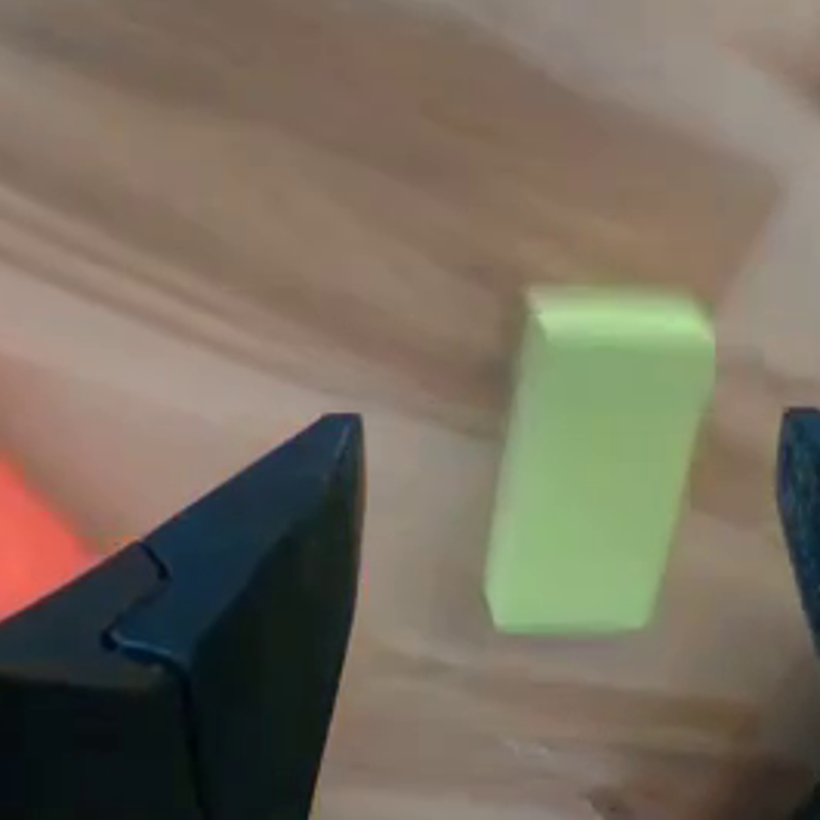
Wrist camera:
The breadth of the light green block is about 0.03 metres.
The longest measurement of the light green block is around 0.06 metres.
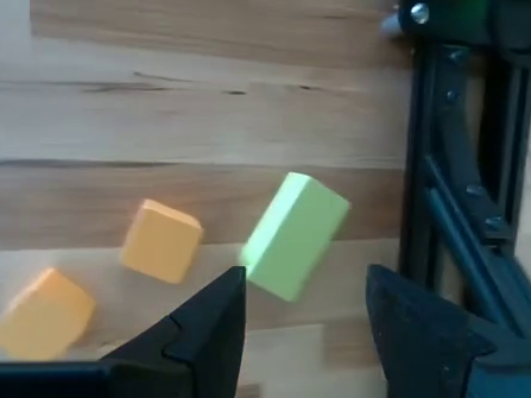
The breadth of the orange block at (165, 233) is about 0.03 metres.
